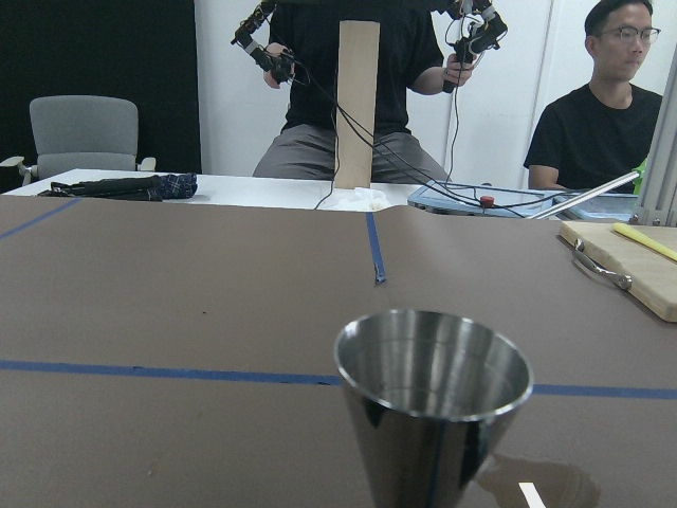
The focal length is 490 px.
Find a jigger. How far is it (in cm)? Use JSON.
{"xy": [436, 385], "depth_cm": 14.4}
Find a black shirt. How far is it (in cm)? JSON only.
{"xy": [588, 140], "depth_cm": 164.3}
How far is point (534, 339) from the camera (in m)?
0.370
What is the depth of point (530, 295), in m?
0.442
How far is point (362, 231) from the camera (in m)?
0.605
